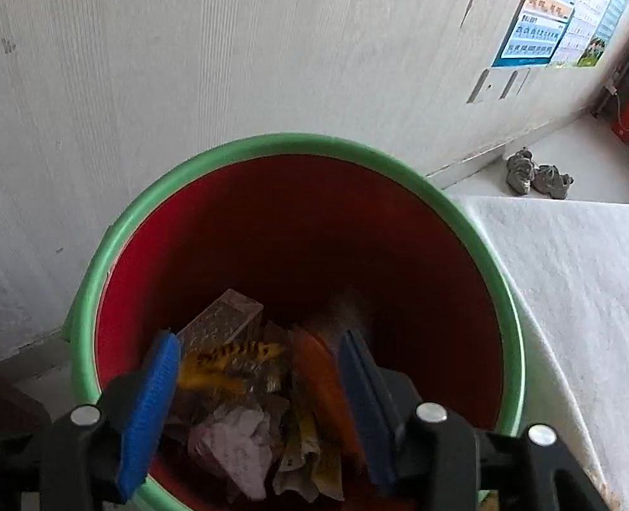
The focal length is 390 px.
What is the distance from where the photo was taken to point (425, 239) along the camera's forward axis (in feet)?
0.852

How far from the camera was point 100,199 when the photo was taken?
1.200 feet

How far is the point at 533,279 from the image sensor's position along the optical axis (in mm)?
274

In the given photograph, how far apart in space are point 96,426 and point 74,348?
99 millimetres

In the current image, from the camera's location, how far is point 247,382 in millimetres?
253

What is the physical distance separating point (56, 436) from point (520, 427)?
0.231 meters

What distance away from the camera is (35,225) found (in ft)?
1.077

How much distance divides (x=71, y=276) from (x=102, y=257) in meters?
0.318

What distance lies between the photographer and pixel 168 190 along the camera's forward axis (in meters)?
0.209

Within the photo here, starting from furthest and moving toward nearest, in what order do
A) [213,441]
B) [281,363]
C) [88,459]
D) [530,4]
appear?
[530,4], [281,363], [213,441], [88,459]

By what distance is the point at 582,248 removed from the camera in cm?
31.8

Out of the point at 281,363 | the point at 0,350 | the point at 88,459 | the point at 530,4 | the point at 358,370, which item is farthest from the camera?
the point at 530,4

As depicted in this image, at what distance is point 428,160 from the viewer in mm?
831

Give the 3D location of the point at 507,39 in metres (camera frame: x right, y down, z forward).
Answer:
(0.399, -0.414, 0.622)

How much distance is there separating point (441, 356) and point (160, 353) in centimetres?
21.3

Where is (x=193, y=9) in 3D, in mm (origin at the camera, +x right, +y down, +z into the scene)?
(-94, -203, 266)

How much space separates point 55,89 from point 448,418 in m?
0.330

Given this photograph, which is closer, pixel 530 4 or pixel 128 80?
pixel 128 80

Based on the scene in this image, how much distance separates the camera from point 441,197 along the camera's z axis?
0.797 feet

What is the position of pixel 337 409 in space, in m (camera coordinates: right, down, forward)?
(0.019, 0.114, 0.276)

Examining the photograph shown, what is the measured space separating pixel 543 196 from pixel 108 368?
1.327m

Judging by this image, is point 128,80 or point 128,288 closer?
point 128,288

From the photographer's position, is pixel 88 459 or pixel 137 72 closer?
pixel 88 459
